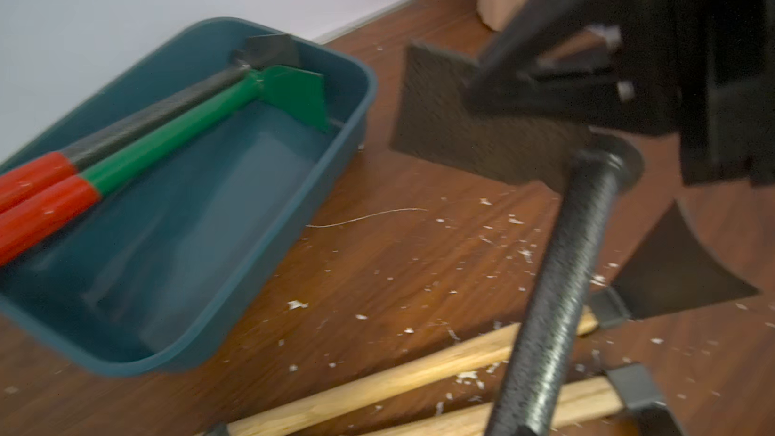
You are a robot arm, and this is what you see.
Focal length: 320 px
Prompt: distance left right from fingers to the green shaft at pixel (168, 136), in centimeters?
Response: 19 centimeters left.

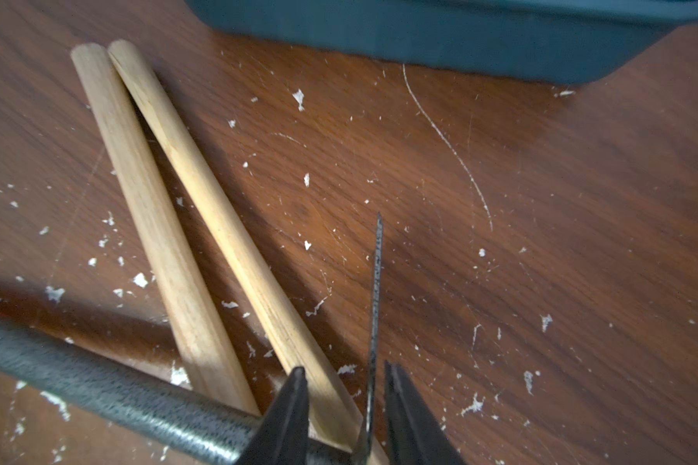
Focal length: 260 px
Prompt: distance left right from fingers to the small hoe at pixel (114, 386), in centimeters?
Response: 11 centimeters left.

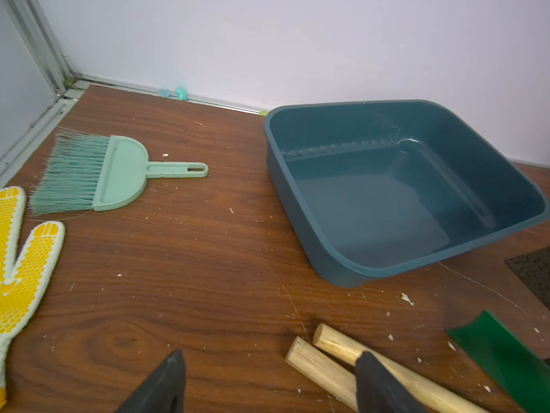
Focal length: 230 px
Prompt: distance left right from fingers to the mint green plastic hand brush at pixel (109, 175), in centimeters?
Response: 20 centimeters left.

